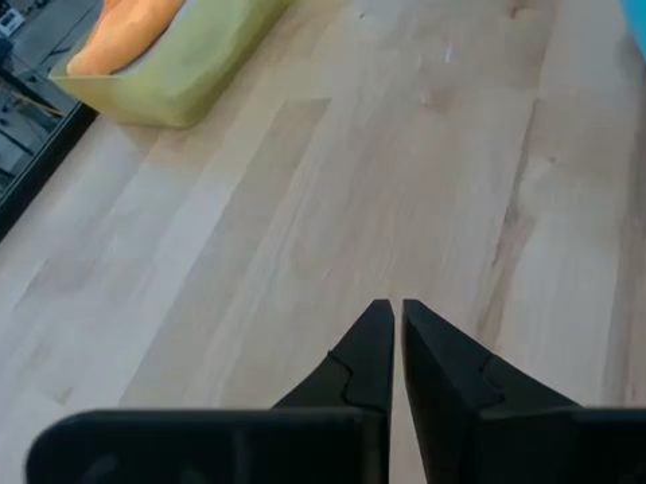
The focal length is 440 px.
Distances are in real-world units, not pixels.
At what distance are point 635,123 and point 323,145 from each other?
176 mm

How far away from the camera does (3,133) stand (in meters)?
2.947

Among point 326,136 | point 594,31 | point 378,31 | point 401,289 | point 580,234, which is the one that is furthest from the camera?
point 378,31

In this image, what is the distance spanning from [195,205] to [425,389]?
10.94 inches

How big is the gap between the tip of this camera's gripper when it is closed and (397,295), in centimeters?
9.7

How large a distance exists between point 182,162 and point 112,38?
15.6 centimetres

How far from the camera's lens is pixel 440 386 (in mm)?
71

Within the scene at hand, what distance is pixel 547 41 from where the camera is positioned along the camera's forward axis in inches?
9.54

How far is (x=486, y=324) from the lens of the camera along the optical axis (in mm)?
175

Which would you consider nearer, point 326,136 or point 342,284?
point 342,284

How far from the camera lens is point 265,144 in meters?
0.326

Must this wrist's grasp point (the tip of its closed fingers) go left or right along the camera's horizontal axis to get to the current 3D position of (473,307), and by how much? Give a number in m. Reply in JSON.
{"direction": "right", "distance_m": 0.046}

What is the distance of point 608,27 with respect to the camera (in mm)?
225

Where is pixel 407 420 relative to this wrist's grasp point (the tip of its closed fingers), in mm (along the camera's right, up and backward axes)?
(15, -51, -63)

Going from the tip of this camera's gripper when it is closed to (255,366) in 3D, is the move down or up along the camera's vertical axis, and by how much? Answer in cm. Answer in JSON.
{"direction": "down", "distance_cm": 4.3}

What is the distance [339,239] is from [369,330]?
15.6 centimetres

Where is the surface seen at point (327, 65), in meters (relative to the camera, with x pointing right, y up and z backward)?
(0.004, 0.139, -0.344)

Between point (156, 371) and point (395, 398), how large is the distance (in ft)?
0.488

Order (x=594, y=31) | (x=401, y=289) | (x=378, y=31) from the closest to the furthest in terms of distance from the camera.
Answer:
(x=401, y=289)
(x=594, y=31)
(x=378, y=31)

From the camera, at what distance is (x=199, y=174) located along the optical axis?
34.9 centimetres

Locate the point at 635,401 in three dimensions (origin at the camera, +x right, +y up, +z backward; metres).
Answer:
(0.105, -0.053, -0.136)

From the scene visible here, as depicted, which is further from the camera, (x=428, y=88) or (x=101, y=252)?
(x=101, y=252)

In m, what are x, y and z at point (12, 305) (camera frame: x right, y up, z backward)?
(-0.260, -0.054, -0.385)

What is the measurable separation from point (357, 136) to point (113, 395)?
8.49 inches

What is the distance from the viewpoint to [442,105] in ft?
0.842

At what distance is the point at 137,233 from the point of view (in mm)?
348
